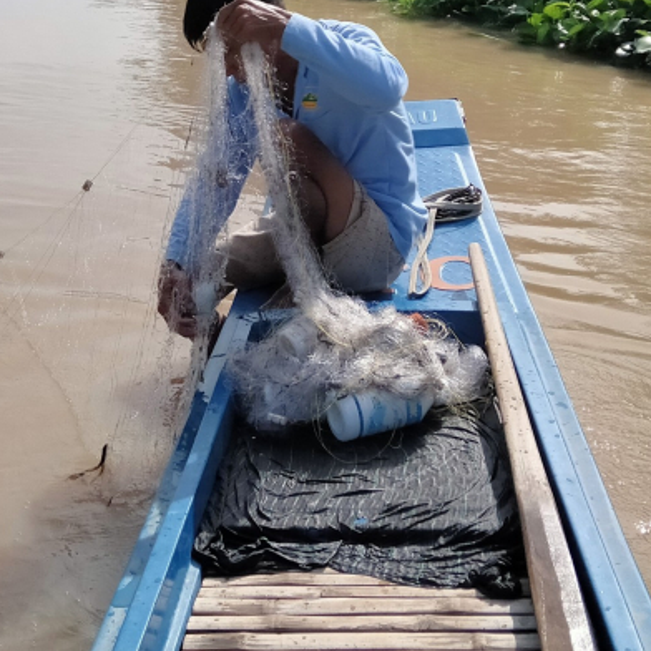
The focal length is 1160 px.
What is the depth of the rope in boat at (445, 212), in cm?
354.5
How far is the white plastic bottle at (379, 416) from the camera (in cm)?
246.5
